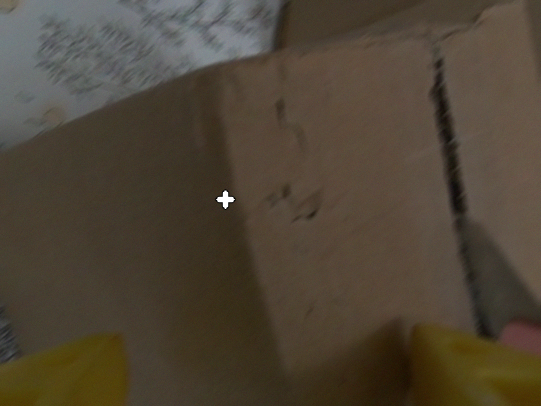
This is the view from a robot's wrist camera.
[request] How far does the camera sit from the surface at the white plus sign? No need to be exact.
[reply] About 3 inches.
